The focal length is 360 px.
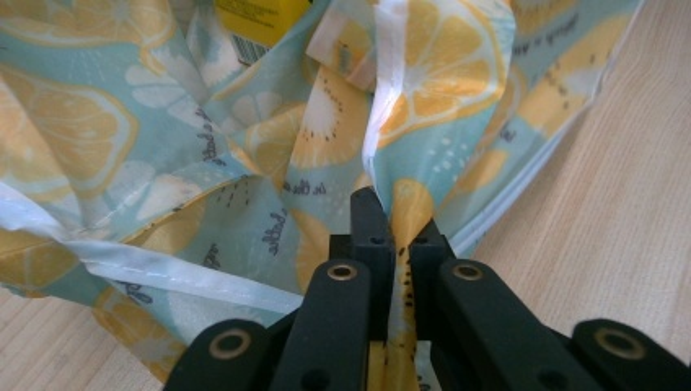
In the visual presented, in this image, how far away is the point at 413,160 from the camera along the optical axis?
9.2 cm

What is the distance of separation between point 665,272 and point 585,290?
33 millimetres

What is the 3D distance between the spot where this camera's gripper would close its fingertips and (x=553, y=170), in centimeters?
9.8

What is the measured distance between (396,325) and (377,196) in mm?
35

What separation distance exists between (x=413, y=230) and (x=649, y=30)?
206 millimetres

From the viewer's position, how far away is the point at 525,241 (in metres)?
0.146

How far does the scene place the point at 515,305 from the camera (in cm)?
6.0

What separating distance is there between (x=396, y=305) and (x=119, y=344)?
120 millimetres

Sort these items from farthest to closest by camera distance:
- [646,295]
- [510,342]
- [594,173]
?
[594,173] → [646,295] → [510,342]

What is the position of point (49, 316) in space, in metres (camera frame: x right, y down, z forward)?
(-0.120, 0.049, 0.143)

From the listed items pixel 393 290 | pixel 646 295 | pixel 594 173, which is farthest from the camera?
pixel 594 173

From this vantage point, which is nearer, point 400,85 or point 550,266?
point 400,85

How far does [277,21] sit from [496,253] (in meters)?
0.135

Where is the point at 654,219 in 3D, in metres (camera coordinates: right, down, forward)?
(0.130, 0.010, 0.148)

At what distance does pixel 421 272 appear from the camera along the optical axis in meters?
0.080

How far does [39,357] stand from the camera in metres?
0.137

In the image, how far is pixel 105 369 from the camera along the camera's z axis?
134mm

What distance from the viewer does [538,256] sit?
0.144m

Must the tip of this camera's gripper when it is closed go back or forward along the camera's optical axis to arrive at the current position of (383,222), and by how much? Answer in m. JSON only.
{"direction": "back", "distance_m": 0.025}

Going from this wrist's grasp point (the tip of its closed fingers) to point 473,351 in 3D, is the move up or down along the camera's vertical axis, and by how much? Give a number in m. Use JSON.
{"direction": "down", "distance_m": 0.017}

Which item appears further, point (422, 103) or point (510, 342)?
point (422, 103)

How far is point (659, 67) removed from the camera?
18.0cm

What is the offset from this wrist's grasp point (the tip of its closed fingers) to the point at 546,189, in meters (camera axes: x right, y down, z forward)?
(0.079, -0.010, 0.042)

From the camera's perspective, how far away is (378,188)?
9.6 cm

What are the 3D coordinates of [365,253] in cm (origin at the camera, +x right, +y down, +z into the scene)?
(0.4, 1.3, 7.9)

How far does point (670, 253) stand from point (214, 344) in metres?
0.175

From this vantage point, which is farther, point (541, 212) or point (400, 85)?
point (541, 212)
